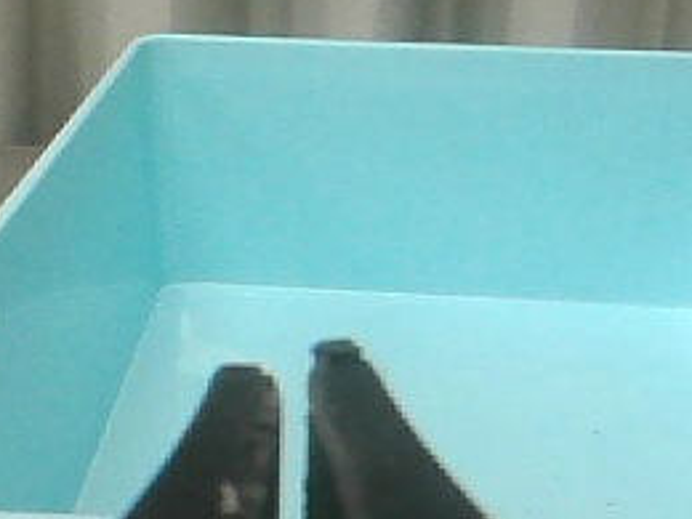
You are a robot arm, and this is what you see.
* **farther object (the spot at x=9, y=310 | the spot at x=195, y=315):** spot at x=195, y=315
* **Distance (the spot at x=78, y=54, the spot at x=211, y=54) (inches):** 8.9
* **the spot at x=14, y=272 depth (inches):** 12.1
